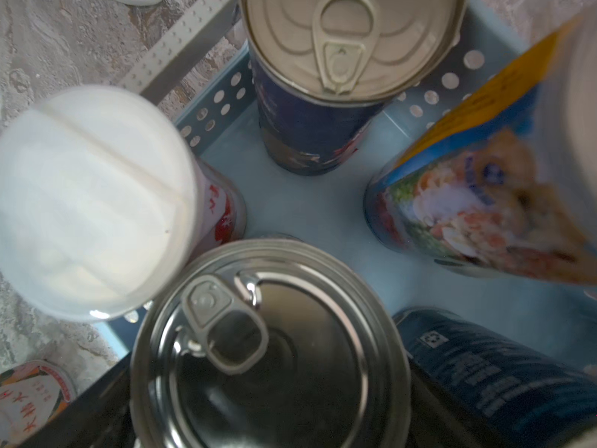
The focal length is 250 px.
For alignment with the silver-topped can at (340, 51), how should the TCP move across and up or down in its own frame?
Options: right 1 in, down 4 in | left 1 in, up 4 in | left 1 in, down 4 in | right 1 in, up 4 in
right 1 in, up 4 in
